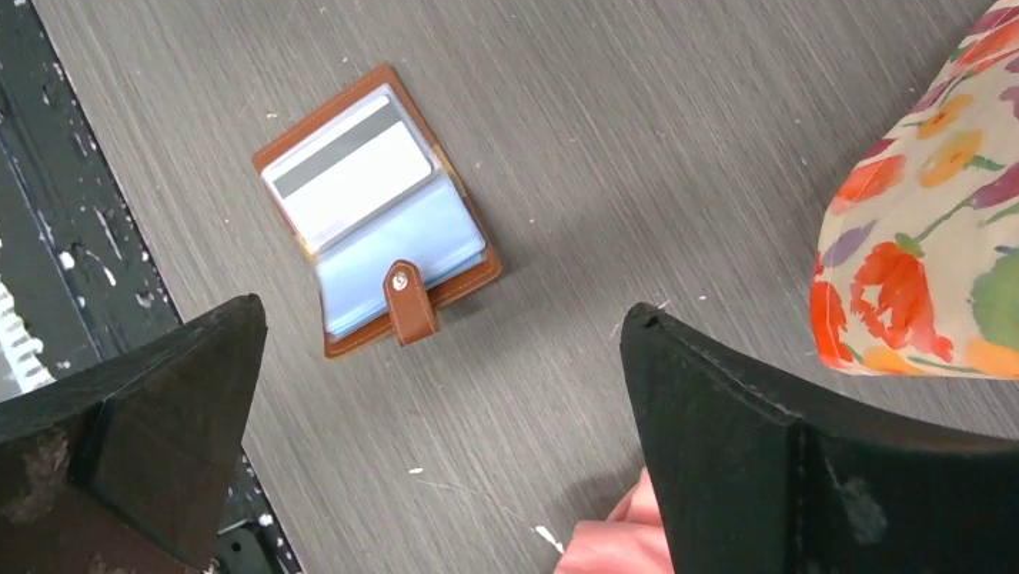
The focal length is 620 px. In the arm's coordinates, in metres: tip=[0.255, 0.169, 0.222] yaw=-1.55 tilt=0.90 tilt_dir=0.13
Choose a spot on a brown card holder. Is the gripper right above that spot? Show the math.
Brown card holder: pixel (411, 320)
Where the gripper would land: (490, 280)
Offset right in the image ≈ -0.036 m
Offset up in the image ≈ -0.019 m
Image right, in the arm's axes = (cos(yaw), sin(yaw)) = (cos(-1.55), sin(-1.55)) = (0.021, -1.000)
Image up, in the arm's axes = (-sin(yaw), cos(yaw)) = (1.000, 0.021)
Move = offset right · image right + offset up · image up = -0.036 · (0.021, -1.000) + (-0.019) · (1.000, 0.021) = (-0.020, 0.036) m
Goal = tip + move = (0.255, 0.169) + (-0.020, 0.036) = (0.235, 0.205) m
Distance to move = √((-0.020)² + 0.036²) = 0.041 m
Lined up (within 0.02 m)? 0.041 ≥ 0.02, so no
